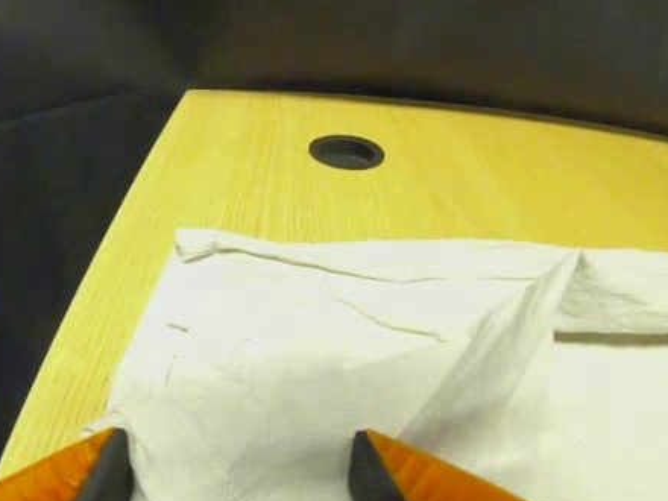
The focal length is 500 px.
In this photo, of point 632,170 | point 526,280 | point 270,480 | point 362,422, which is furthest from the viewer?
point 632,170

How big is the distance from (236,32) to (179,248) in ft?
0.80

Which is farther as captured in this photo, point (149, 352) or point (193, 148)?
point (193, 148)

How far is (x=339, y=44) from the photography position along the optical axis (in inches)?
15.16

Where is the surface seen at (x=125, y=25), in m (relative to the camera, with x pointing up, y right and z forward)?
(0.209, -0.161, 0.327)

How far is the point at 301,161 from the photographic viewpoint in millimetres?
333

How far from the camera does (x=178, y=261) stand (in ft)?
0.73

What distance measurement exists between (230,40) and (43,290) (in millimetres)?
360

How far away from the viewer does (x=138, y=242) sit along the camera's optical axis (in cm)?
24.2

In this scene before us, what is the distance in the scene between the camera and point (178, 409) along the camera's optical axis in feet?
0.47

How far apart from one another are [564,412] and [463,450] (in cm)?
4.7

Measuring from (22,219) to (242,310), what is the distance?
0.34m

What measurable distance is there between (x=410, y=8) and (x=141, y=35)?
227 mm

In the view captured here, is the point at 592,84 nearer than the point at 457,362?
No

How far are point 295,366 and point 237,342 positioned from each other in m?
0.03

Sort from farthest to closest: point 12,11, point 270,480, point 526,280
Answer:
point 12,11 > point 526,280 > point 270,480

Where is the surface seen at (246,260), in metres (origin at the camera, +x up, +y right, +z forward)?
(-0.005, -0.041, 0.225)

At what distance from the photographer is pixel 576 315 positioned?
20.3 cm

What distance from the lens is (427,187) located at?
32.0 centimetres

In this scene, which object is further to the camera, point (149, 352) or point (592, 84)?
point (592, 84)

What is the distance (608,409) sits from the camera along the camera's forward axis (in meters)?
0.16

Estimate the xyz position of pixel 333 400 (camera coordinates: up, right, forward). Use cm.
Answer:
(-5.7, 0.1, 15.6)

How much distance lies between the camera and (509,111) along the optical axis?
464mm
